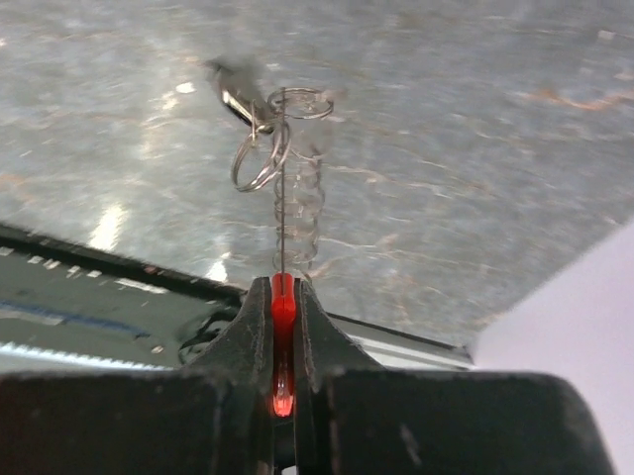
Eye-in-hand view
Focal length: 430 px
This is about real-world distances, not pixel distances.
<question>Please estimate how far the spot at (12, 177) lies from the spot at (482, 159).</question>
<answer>about 35 cm</answer>
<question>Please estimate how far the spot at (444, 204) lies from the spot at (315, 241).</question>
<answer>about 12 cm</answer>
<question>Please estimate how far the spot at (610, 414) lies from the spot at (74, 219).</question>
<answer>about 56 cm</answer>
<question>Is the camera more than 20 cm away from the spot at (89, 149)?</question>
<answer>yes</answer>
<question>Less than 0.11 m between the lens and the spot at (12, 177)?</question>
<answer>no</answer>
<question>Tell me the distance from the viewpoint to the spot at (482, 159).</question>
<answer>about 36 cm</answer>
